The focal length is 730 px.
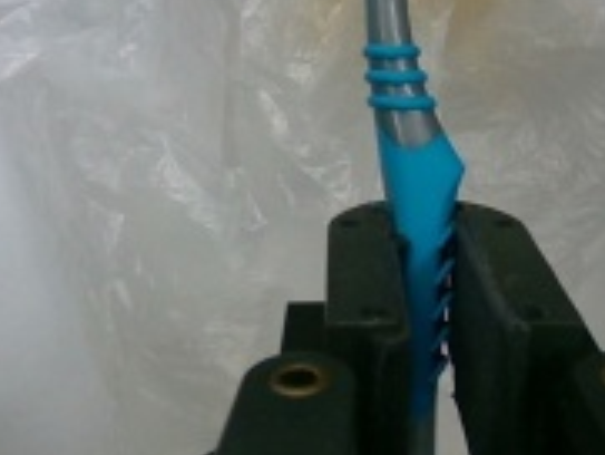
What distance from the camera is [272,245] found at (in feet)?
0.948

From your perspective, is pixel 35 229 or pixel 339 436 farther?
pixel 35 229

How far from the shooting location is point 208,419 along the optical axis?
0.834 ft

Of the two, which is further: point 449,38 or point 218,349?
point 449,38

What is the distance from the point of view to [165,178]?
1.010ft

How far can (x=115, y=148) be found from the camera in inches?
12.46

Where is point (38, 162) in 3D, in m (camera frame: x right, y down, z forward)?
(-0.110, -0.028, 0.314)

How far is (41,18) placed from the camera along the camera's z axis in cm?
35.0

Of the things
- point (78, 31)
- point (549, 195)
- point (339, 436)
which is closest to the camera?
point (339, 436)

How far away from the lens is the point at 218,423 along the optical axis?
0.832 ft

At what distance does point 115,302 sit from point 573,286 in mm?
176

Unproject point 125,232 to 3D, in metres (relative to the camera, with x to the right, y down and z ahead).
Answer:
(-0.070, 0.002, 0.295)

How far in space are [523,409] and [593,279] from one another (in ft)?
0.733

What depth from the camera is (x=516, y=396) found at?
0.243 feet

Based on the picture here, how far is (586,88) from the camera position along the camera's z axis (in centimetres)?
32.8

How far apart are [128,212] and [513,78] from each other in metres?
0.183

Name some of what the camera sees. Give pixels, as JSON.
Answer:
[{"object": "toothbrush", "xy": [402, 28]}]

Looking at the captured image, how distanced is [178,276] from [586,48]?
0.221 meters
